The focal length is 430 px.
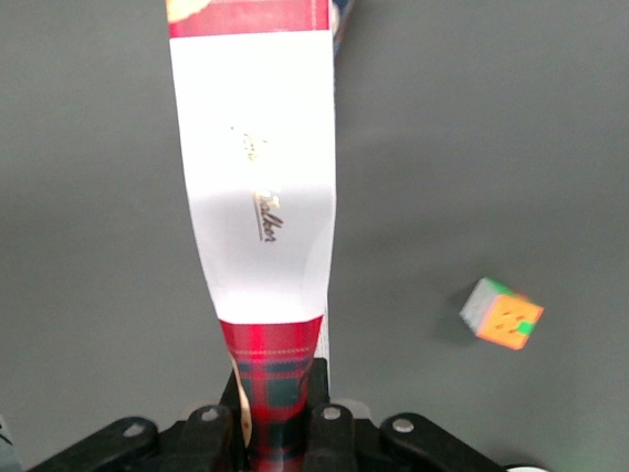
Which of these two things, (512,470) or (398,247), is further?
(512,470)

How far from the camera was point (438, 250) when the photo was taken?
52.7 centimetres

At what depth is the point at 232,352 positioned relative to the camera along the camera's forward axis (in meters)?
0.127

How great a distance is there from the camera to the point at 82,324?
20.89 inches

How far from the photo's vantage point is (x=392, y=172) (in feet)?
1.638

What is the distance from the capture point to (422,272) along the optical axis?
533 millimetres

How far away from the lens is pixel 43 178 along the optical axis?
0.483 m

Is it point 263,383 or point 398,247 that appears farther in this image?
point 398,247

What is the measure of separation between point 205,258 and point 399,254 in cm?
43.0

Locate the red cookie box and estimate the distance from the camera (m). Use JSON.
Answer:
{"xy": [260, 187], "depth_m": 0.112}

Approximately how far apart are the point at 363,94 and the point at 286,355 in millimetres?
403

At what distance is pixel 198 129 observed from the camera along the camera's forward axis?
107 mm

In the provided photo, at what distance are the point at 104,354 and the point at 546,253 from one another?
573mm

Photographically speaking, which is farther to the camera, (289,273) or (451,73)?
(451,73)

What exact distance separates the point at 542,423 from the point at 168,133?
0.625 meters

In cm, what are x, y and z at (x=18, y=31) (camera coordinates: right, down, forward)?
(-31.0, -21.4, 44.2)

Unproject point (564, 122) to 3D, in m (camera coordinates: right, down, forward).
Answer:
(0.286, -0.131, 0.493)

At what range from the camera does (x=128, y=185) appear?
0.488m
